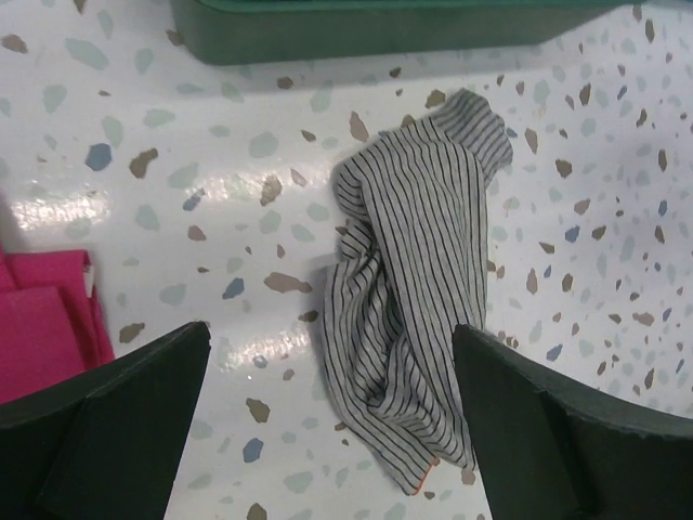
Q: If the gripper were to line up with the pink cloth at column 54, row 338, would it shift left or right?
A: left
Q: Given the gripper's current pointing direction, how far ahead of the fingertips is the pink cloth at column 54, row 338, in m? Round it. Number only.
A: 0.03
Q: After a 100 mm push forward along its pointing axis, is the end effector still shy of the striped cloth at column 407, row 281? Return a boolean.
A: False
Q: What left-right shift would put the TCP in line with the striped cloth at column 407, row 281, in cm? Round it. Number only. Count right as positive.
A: 4
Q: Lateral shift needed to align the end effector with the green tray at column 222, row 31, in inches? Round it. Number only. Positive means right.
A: -2
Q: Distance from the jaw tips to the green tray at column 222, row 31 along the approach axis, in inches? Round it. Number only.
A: 5
